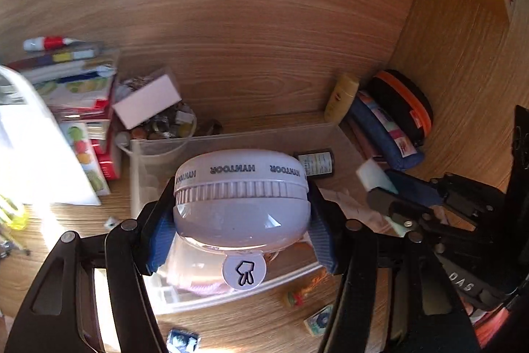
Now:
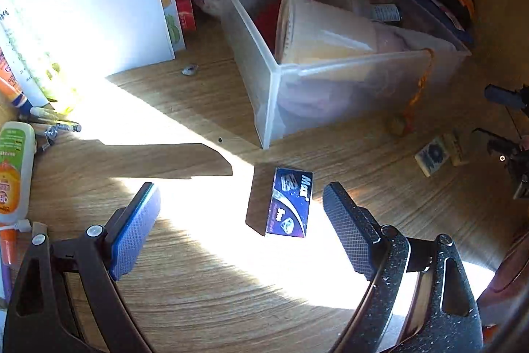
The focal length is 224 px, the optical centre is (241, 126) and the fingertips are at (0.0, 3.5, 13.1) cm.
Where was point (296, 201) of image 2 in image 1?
[184, 352]
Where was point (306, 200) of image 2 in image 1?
out of view
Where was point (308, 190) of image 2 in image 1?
[193, 347]
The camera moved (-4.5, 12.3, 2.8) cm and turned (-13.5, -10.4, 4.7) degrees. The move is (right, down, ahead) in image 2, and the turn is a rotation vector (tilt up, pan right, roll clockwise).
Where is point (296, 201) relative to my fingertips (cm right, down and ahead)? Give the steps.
In image 1: (184, 352)
Lens distortion: too large to triangulate
Depth ≈ 13.9 cm
Right of the camera ≈ 3.6 cm
Down from the camera ≈ 5.0 cm
Offset = (right, down, depth) − fingertips = (3.6, 5.0, 13.9) − (0.0, 3.5, 13.1) = (3.6, 1.5, 0.8) cm
Between the fingers? maybe
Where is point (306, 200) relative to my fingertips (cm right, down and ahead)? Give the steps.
In image 1: out of view, so can't triangulate
Depth ≈ 13.9 cm
Right of the camera ≈ 4.4 cm
Down from the camera ≈ 5.0 cm
Offset = (right, down, depth) − fingertips = (4.4, 5.0, 13.9) − (0.0, 3.5, 13.1) = (4.4, 1.5, 0.8) cm
Between the fingers? maybe
